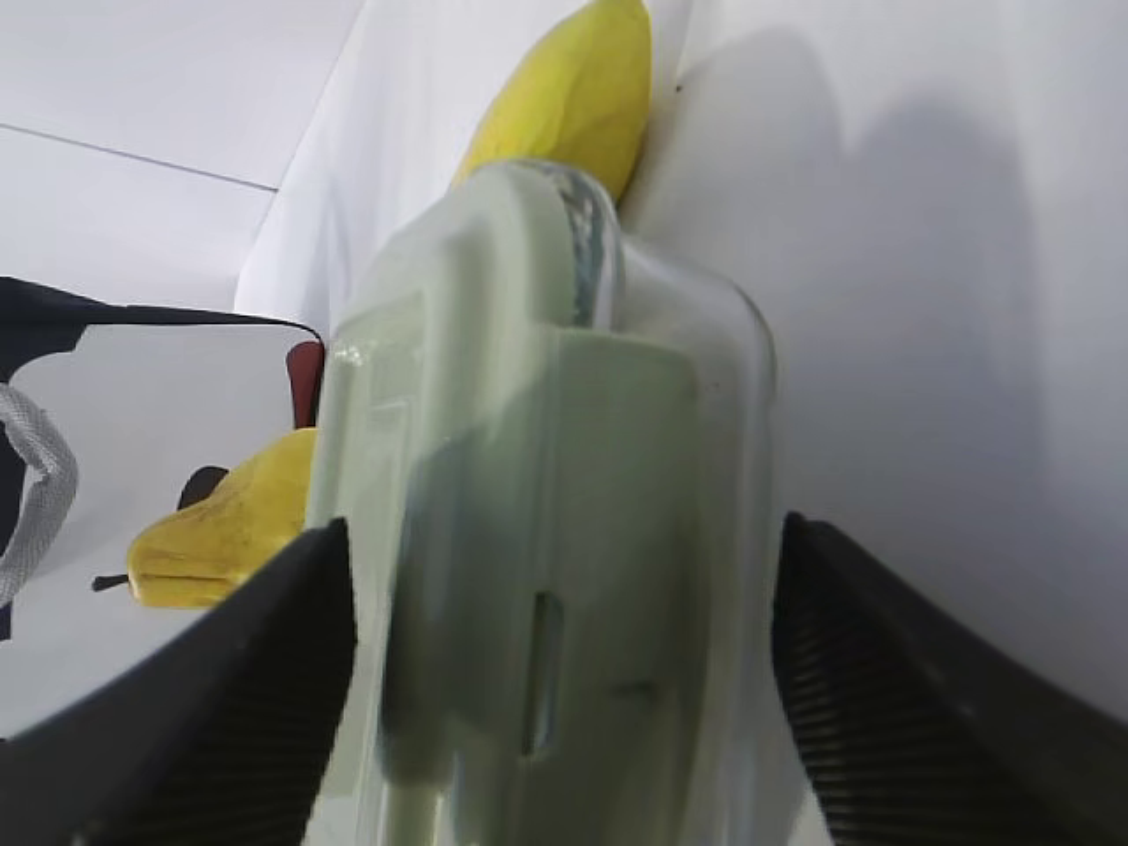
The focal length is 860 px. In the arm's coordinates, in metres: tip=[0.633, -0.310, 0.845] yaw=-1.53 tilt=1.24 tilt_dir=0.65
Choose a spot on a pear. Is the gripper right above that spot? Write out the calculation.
Pear: at (198, 554)
Where the gripper would land: (559, 571)
Offset right in the picture ≈ -0.195 m
Offset up in the picture ≈ 0.050 m
Picture right, in the arm's axes = (cos(yaw), sin(yaw)) = (cos(-1.53), sin(-1.53)) = (0.041, -0.999)
Picture up, in the arm's axes = (-sin(yaw), cos(yaw)) = (0.999, 0.041)
Move = offset right · picture right + offset up · picture up = -0.195 · (0.041, -0.999) + 0.050 · (0.999, 0.041) = (0.042, 0.197) m
Target = tip + move = (0.633, -0.310) + (0.042, 0.197) = (0.675, -0.113) m
Length of the move = √(0.042² + 0.197²) = 0.201 m
Lined up (within 0.02 m)? 0.201 ≥ 0.02, so no
